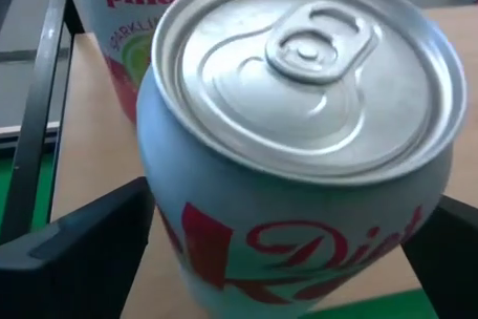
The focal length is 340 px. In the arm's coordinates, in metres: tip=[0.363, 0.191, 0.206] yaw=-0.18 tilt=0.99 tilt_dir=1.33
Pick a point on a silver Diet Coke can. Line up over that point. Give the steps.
Silver Diet Coke can: pixel (306, 131)
Where the gripper would land: (272, 193)
Error right in the picture ≈ -0.004 m
Error up in the picture ≈ -0.015 m (measured parallel to the ground, though from here the point appears above the landing spot)
Picture right, in the arm's axes = (cos(yaw), sin(yaw)) = (cos(-0.18), sin(-0.18)) = (0.984, -0.179)
Picture up, in the arm's axes = (-sin(yaw), cos(yaw)) = (0.179, 0.984)
Move = error right × picture right + error up × picture up = -0.004 × (0.984, -0.179) + (-0.015) × (0.179, 0.984) = (-0.007, -0.014) m
New position = tip + move = (0.363, 0.191) + (-0.007, -0.014) = (0.356, 0.177) m
Length of the move = √((-0.007)² + (-0.014)²) = 0.016 m
Lined up already (within 0.02 m)? 0.016 < 0.02, so yes
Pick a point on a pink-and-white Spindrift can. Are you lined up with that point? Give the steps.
Pink-and-white Spindrift can: pixel (149, 4)
Where the gripper would land: (272, 193)
Error right in the picture ≈ -0.045 m
Error up in the picture ≈ 0.053 m
Picture right, in the arm's axes = (cos(yaw), sin(yaw)) = (cos(-0.18), sin(-0.18)) = (0.984, -0.179)
Picture up, in the arm's axes = (-sin(yaw), cos(yaw)) = (0.179, 0.984)
Move = error right × picture right + error up × picture up = -0.045 × (0.984, -0.179) + 0.053 × (0.179, 0.984) = (-0.035, 0.060) m
New position = tip + move = (0.363, 0.191) + (-0.035, 0.060) = (0.328, 0.251) m
Length of the move = √((-0.035)² + 0.060²) = 0.069 m
Lined up (within 0.02 m)? 0.069 ≥ 0.02, so no
